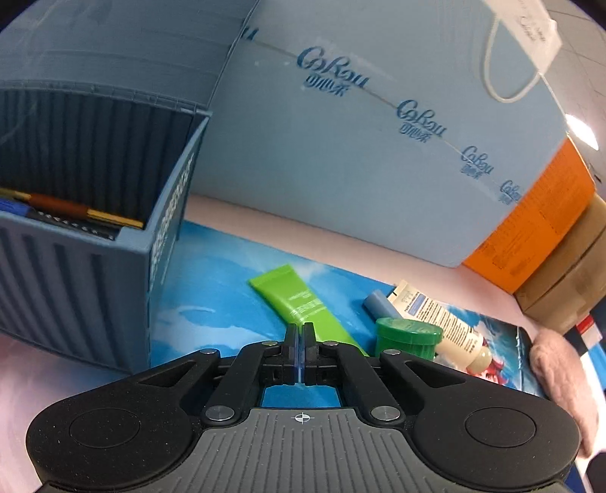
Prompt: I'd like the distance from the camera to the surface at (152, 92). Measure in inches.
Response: ~4.5 in

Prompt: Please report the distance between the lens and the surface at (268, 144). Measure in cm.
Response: ~20.0 cm

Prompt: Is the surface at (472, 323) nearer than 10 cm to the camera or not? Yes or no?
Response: no

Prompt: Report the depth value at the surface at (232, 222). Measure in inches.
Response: ~8.9 in

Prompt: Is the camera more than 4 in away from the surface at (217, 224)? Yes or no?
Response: yes

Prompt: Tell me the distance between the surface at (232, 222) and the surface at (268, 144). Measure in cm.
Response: ~6.9 cm

